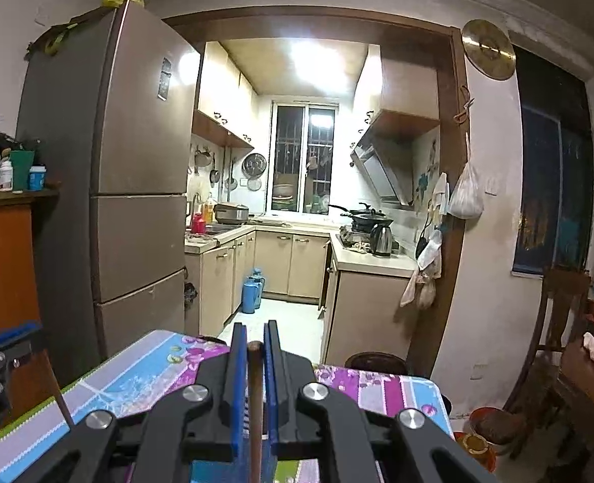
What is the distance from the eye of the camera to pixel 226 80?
2.314 metres

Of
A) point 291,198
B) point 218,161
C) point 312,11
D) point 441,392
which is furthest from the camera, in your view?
point 291,198

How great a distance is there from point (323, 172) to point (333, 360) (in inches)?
93.43

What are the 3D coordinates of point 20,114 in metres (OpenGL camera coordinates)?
(-1.138, 0.574, -0.840)

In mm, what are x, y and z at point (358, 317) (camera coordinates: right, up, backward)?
(364, -436, -1750)

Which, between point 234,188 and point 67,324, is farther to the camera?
point 234,188

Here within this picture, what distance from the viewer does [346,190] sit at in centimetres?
356.4

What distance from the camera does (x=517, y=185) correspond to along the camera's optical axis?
4.276 ft

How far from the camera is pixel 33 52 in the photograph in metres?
0.792

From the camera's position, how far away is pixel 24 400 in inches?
25.92

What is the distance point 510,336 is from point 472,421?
20.24 inches

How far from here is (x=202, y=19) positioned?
51.97 inches

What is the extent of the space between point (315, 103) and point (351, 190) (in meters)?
1.125

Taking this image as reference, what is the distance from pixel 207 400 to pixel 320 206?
3.620 meters

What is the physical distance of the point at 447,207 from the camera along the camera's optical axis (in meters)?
1.368

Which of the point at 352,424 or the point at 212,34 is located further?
the point at 212,34

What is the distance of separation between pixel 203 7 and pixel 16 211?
1415 millimetres

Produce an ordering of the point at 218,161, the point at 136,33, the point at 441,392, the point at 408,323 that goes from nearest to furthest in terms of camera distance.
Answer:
the point at 136,33 < the point at 441,392 < the point at 408,323 < the point at 218,161

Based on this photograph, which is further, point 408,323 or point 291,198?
point 291,198

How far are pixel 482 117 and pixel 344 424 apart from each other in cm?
166.7

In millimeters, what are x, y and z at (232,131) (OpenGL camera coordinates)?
(-547, 985, -2604)

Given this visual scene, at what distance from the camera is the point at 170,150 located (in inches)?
45.21

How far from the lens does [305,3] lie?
1.267 meters
